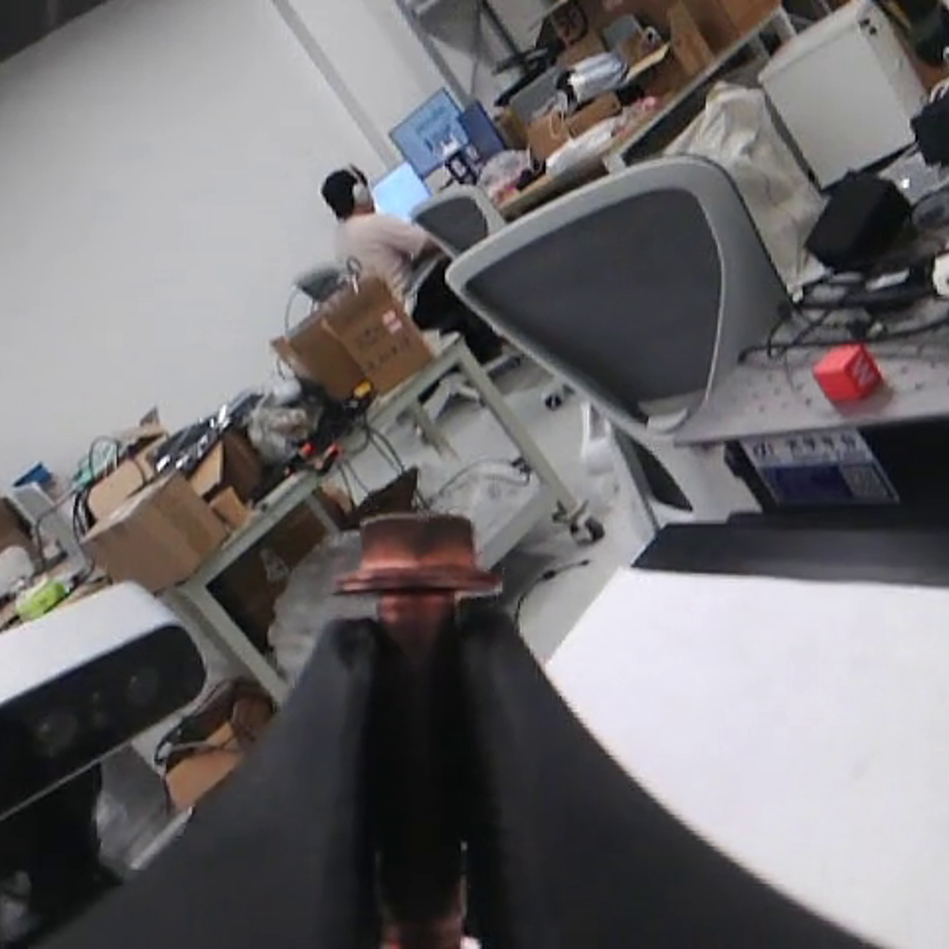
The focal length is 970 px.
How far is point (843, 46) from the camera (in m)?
3.568
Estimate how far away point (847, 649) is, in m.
0.626
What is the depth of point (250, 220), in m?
4.858
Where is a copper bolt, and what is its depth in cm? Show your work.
Pixel: (418, 568)
Edges: (385, 900), (426, 516)
Size in pixels = sqrt((426 - 385)^2 + (900 - 516)^2) = 386 px
Actual size ≈ 4.2 cm
Depth = focal length * actual size / size in pixels = 970 * 4.2 / 386 = 10.6 cm
